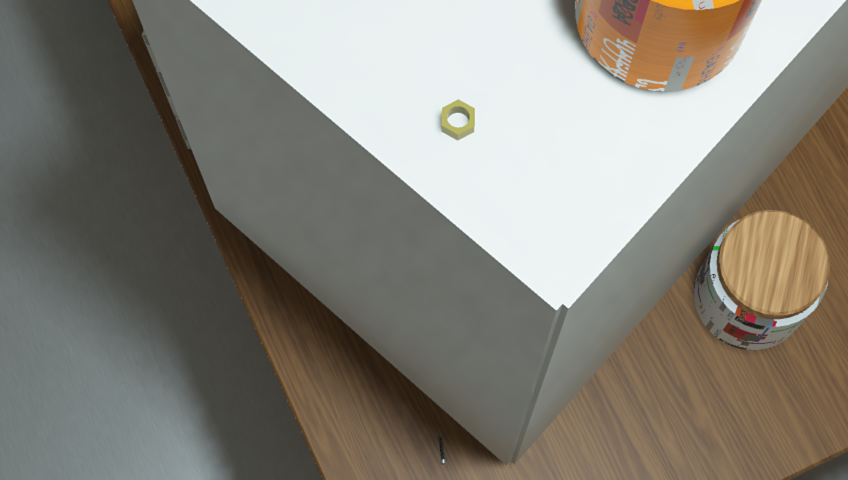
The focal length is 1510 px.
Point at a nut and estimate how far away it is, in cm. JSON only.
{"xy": [463, 110], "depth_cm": 73.1}
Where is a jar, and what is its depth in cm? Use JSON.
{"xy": [762, 279], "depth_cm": 106.4}
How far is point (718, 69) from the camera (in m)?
0.729
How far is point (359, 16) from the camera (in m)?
0.752
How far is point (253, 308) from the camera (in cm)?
115.6
